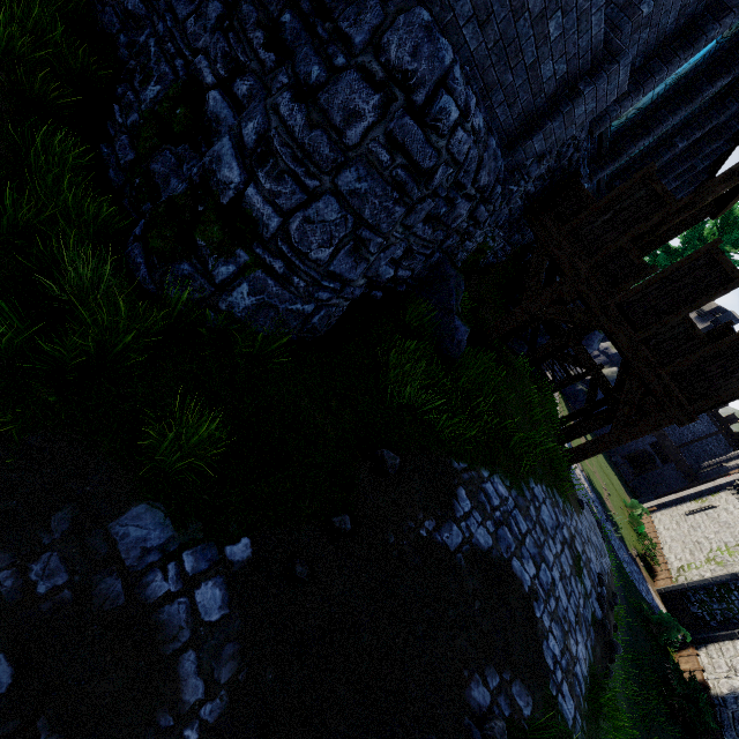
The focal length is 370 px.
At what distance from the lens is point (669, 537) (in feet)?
96.4

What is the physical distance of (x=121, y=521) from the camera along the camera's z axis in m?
3.14

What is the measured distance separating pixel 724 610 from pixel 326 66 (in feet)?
112

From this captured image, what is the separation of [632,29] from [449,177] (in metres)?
5.94

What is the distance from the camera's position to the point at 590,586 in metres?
7.12

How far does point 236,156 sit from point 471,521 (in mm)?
5581

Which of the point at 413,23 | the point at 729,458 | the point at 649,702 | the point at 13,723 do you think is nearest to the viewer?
the point at 13,723

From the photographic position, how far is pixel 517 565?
541 cm

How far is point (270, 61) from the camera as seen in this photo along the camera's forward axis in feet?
15.1

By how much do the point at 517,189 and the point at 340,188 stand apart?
4.98 m

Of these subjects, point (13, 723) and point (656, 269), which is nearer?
point (13, 723)

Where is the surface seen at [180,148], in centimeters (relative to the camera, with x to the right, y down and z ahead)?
(-263, -308, 514)

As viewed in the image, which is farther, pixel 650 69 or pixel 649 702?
pixel 649 702

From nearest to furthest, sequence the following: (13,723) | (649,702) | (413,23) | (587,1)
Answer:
(13,723) < (413,23) < (587,1) < (649,702)

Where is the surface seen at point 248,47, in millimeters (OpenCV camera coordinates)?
(-1564, -4168, 4789)

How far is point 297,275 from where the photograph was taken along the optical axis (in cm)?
453

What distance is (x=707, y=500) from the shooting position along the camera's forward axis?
31469mm

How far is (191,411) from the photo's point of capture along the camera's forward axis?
3.62 meters

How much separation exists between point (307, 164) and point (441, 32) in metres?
2.17

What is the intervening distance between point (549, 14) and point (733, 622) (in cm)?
3331

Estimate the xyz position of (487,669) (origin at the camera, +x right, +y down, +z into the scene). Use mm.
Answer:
(1345, 3405, 4199)

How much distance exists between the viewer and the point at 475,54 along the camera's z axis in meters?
4.68

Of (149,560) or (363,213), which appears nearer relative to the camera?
(149,560)
